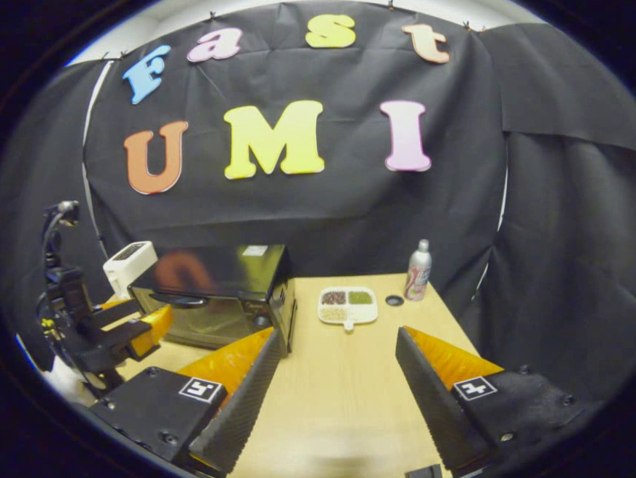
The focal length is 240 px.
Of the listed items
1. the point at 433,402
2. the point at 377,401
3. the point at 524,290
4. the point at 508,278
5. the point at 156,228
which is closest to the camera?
the point at 433,402

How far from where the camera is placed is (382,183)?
2.348ft

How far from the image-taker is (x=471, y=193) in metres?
0.692

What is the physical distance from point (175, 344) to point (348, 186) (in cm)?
73.6

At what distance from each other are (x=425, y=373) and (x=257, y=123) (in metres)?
0.836

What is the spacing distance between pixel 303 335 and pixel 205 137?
2.513ft

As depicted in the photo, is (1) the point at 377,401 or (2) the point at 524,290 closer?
(1) the point at 377,401

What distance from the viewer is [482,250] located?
2.509 ft

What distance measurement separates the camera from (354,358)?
1.385ft

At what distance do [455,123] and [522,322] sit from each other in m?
0.843

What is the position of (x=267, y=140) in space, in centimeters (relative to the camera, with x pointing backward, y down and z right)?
(-70.3, -37.2, -17.2)

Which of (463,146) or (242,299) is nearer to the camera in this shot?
(242,299)

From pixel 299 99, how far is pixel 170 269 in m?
0.704

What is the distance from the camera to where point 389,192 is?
72.6 centimetres

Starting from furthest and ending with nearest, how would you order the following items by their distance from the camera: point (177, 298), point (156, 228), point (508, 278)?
point (156, 228), point (508, 278), point (177, 298)

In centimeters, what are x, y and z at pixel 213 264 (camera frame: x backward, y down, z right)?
(-47.4, 6.1, -23.2)

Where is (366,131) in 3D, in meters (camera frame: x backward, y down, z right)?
(-0.675, -0.402, 0.153)

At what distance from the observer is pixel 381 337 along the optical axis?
47.6cm

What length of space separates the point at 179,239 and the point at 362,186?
71.6 centimetres

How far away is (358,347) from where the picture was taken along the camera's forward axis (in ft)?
1.484

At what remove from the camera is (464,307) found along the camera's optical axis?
2.819 ft

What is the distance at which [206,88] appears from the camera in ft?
1.953
